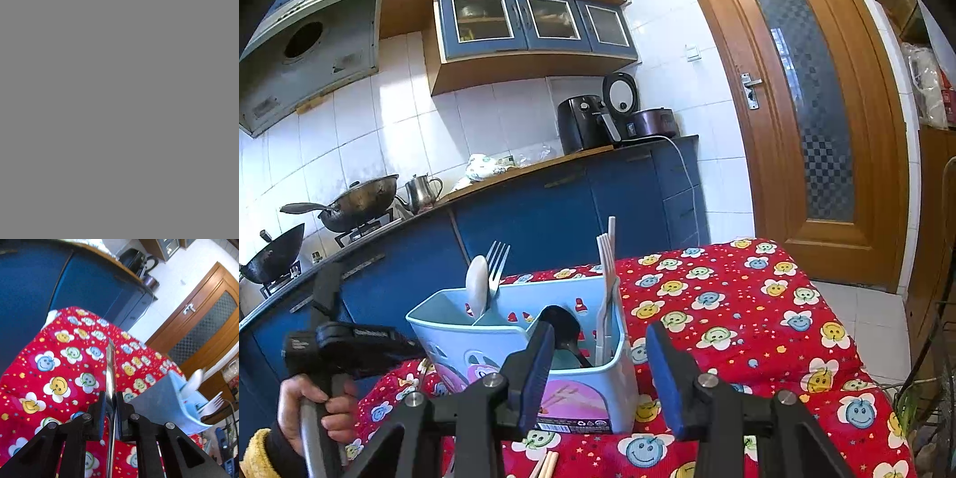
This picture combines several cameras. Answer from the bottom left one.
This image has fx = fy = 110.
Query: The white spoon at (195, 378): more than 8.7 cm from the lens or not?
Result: Yes.
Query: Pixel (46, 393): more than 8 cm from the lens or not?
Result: Yes.
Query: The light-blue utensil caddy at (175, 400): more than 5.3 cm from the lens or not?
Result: Yes.
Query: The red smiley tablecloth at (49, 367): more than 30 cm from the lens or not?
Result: No.
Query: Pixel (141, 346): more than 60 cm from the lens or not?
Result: No.
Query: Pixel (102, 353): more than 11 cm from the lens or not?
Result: Yes.
